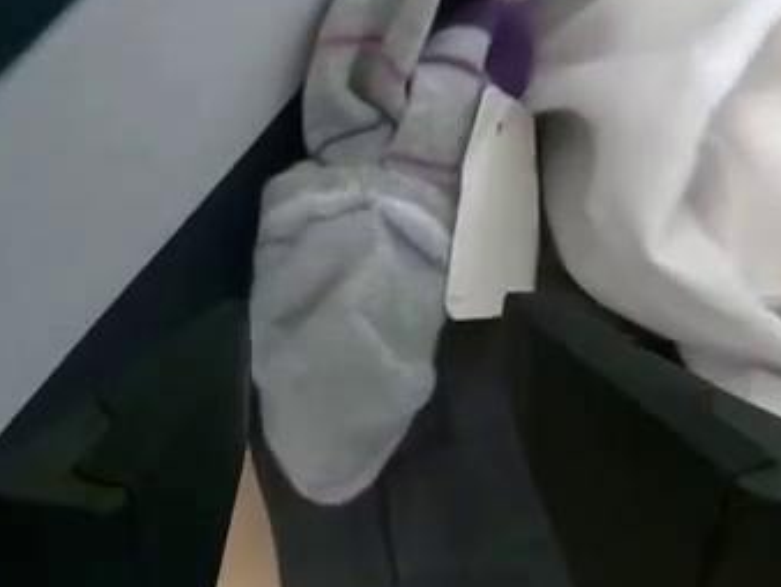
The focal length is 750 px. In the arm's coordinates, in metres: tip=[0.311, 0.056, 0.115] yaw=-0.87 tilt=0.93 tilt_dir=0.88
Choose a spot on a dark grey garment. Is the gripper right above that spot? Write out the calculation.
Dark grey garment: at (433, 548)
Going straight down, the gripper lands at: (441, 466)
Gap right in the picture ≈ -0.003 m
Gap up in the picture ≈ -0.018 m
Picture right, in the arm's axes = (cos(yaw), sin(yaw)) = (cos(-0.87), sin(-0.87)) = (0.645, -0.764)
Picture up, in the arm's axes = (-sin(yaw), cos(yaw)) = (0.764, 0.645)
Move = gap right * picture right + gap up * picture up = -0.003 * (0.645, -0.764) + (-0.018) * (0.764, 0.645) = (-0.016, -0.009) m
Target = tip + move = (0.311, 0.056) + (-0.016, -0.009) = (0.295, 0.047) m
Length of the move = sqrt((-0.016)^2 + (-0.009)^2) = 0.018 m
Lined up (within 0.02 m)? 0.018 < 0.02, so yes
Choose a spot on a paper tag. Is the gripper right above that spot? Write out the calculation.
Paper tag: at (495, 236)
Going straight down, the gripper lands at: (441, 466)
Gap right in the picture ≈ 0.019 m
Gap up in the picture ≈ 0.040 m
Picture right, in the arm's axes = (cos(yaw), sin(yaw)) = (cos(-0.87), sin(-0.87)) = (0.645, -0.764)
Picture up, in the arm's axes = (-sin(yaw), cos(yaw)) = (0.764, 0.645)
Move = gap right * picture right + gap up * picture up = 0.019 * (0.645, -0.764) + 0.040 * (0.764, 0.645) = (0.043, 0.011) m
Target = tip + move = (0.311, 0.056) + (0.043, 0.011) = (0.354, 0.067) m
Length of the move = sqrt(0.043^2 + 0.011^2) = 0.044 m
Lined up (within 0.02 m)? 0.044 >= 0.02, so no
